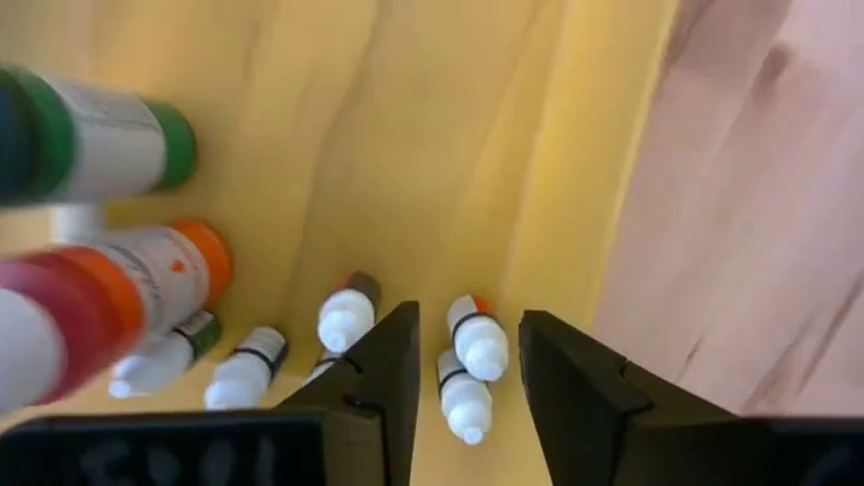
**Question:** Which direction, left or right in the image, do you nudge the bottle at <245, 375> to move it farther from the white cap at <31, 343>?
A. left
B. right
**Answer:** B

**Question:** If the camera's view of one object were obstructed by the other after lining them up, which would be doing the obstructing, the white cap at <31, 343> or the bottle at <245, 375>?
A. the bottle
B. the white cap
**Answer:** B

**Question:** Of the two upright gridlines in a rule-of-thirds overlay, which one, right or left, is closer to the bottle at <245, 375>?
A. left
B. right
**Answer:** A

